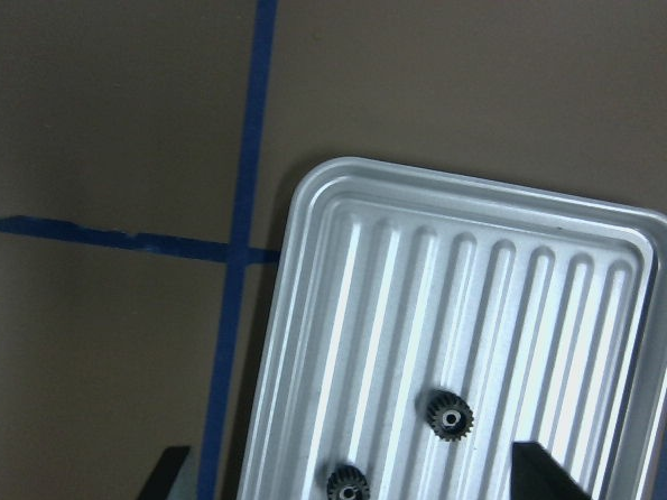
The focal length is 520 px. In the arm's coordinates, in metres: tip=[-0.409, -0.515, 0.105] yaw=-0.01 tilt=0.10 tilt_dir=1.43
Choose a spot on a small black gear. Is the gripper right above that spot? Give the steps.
Small black gear: at (349, 492)
Where the gripper would land: (333, 381)
Error right in the picture ≈ 0.007 m
Error up in the picture ≈ -0.057 m
Picture right, in the arm's axes = (cos(yaw), sin(yaw)) = (cos(-0.01), sin(-0.01)) = (1.000, -0.010)
Picture up, in the arm's axes = (-sin(yaw), cos(yaw)) = (0.010, 1.000)
Move = error right × picture right + error up × picture up = 0.007 × (1.000, -0.010) + (-0.057) × (0.010, 1.000) = (0.006, -0.057) m
New position = tip + move = (-0.409, -0.515) + (0.006, -0.057) = (-0.403, -0.572) m
Distance to move = √(0.006² + (-0.057)²) = 0.057 m
Lined up (within 0.02 m)? 0.057 ≥ 0.02, so no
